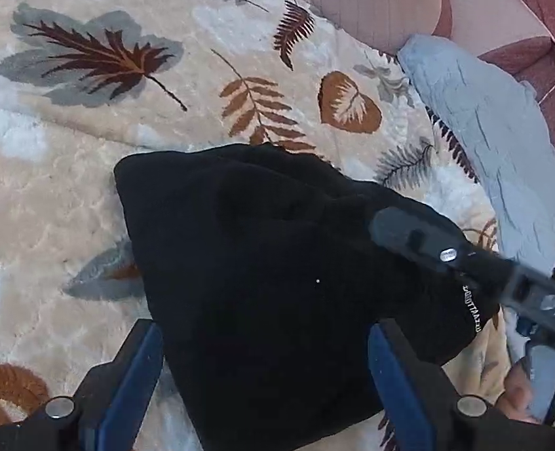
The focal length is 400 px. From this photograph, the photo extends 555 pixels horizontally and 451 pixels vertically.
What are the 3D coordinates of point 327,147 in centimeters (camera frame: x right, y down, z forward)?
(5.2, -8.0, 40.5)

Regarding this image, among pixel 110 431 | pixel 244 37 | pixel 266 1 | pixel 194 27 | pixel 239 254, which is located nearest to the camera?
pixel 110 431

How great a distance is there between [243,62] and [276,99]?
0.167ft

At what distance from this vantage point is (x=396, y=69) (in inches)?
28.54

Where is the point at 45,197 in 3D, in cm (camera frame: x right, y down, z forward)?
(-11.9, -1.4, 18.3)

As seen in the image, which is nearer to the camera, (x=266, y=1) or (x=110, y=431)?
(x=110, y=431)

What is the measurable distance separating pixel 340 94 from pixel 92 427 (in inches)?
19.35

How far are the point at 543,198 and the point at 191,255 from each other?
609 mm

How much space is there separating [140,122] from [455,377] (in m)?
0.37

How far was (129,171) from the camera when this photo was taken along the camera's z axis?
209mm

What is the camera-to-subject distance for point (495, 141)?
0.58 meters

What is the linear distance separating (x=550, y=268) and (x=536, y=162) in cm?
24.5

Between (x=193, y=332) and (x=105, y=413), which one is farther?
(x=193, y=332)

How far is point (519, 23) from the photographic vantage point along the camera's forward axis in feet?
2.57

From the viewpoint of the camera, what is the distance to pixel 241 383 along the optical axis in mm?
180

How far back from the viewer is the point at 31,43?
21.9 cm

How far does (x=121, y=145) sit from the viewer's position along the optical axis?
0.23 meters

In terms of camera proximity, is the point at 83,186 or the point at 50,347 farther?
the point at 83,186

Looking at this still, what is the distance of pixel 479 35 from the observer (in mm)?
809

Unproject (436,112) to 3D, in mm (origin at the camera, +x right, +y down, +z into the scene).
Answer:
(279, -196, 648)

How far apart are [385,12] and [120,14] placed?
1.860 feet

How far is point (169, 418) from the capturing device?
17.5cm

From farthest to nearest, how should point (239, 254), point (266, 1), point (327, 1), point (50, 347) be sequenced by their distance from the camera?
1. point (327, 1)
2. point (266, 1)
3. point (239, 254)
4. point (50, 347)
